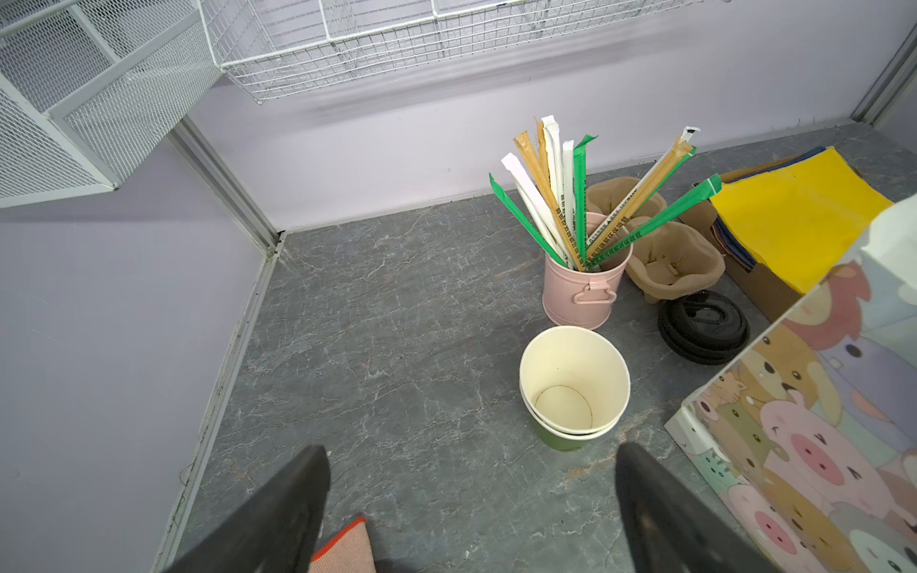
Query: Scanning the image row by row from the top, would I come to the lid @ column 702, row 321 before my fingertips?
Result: yes
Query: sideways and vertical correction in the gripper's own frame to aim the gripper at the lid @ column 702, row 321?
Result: 0.281 meters to the right, then 0.119 meters down
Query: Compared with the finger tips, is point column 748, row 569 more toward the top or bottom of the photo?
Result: bottom
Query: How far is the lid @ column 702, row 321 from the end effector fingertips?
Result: 0.397 meters
